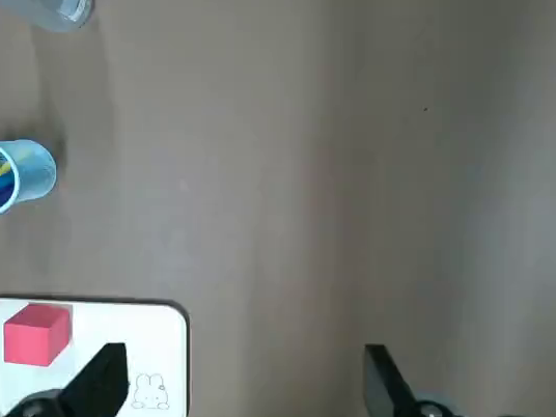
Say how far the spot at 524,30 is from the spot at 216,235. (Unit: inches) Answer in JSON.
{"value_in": 19.7}
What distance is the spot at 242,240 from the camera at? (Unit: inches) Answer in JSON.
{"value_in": 22.8}
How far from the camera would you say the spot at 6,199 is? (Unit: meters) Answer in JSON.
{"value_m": 0.477}
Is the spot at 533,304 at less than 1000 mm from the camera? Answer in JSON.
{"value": true}
